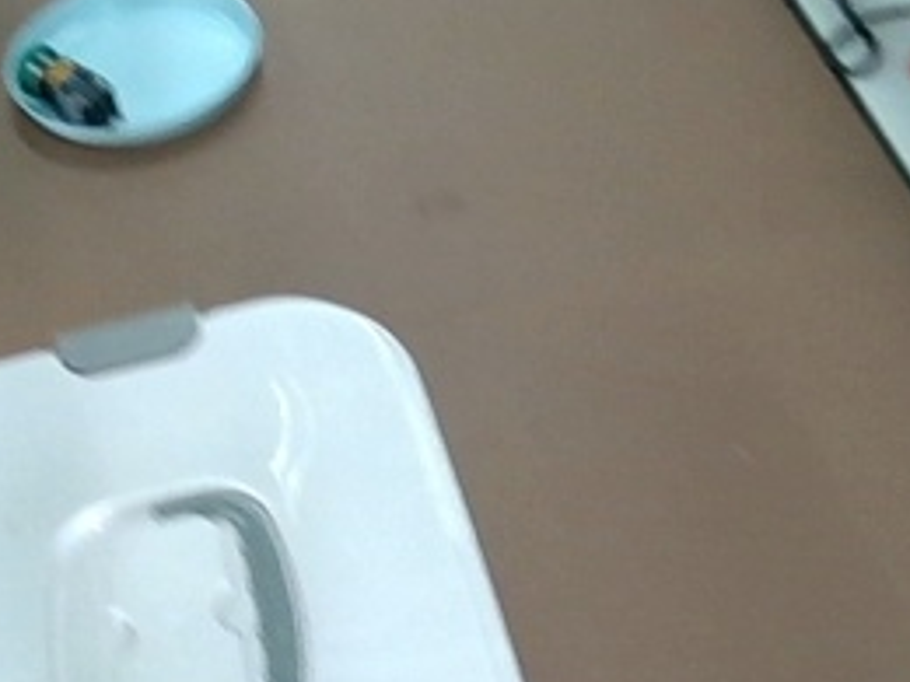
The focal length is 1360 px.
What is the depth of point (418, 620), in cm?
57.5
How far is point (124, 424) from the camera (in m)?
0.652
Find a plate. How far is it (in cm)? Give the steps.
Position in the image: (176, 43)
Edges: (5, 59), (257, 59)
Span in the image = 257 - 5 = 252 px
Physical span ≈ 18.9 cm
Distance = focal length * physical span / span in the image = 1360 * 18.9 / 252 = 102.0 cm
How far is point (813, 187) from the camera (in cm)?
86.7
